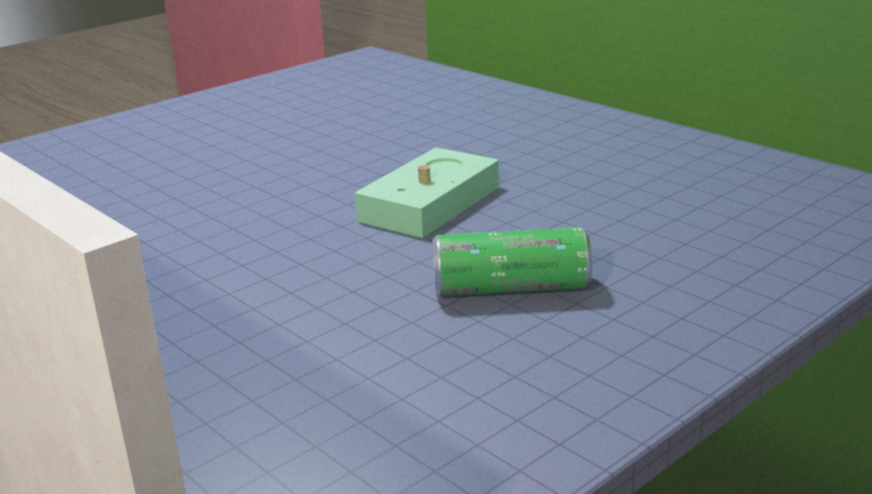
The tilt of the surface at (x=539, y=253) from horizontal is 51 deg.
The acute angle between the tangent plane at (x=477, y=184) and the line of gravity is 0 deg.
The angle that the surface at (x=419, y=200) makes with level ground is 0 deg.
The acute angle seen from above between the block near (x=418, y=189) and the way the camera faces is 35 deg.
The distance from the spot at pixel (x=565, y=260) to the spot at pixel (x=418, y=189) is 22.1 cm.
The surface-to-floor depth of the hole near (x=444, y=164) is 0.4 cm.
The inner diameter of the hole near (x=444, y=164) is 4.1 cm.
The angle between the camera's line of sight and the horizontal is 26 deg.
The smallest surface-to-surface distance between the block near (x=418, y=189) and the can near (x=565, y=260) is 8.9 cm.
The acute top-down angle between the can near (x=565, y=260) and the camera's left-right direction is 2 deg.
